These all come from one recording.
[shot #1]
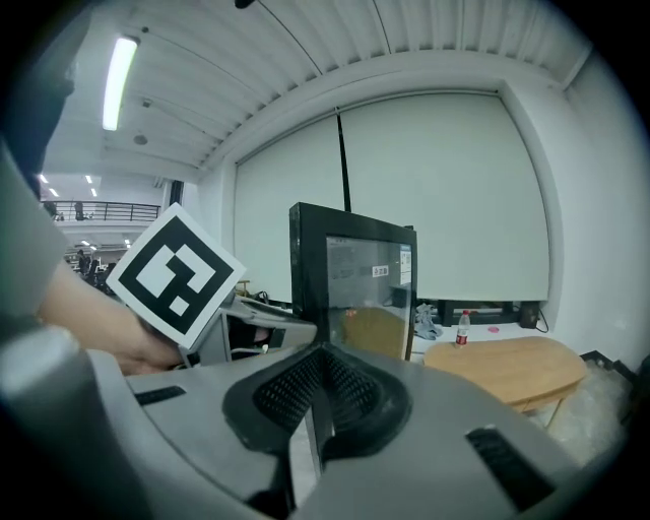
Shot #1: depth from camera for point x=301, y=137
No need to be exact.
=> 1.4 m
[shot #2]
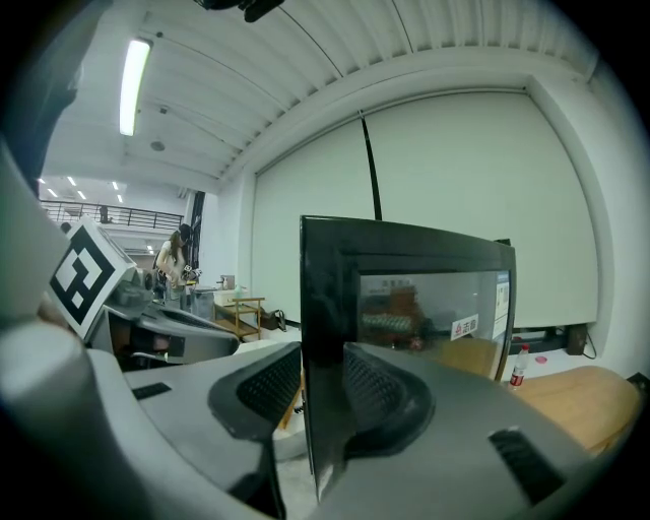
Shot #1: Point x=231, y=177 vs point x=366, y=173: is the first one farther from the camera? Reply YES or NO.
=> YES
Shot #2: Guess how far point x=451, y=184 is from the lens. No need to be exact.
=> 0.8 m
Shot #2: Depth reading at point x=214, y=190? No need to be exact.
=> 2.4 m
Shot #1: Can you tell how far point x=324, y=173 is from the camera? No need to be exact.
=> 1.3 m
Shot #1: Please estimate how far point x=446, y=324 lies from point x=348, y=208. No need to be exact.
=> 1.3 m
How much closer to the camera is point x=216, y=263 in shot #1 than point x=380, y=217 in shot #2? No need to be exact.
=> 1.0 m
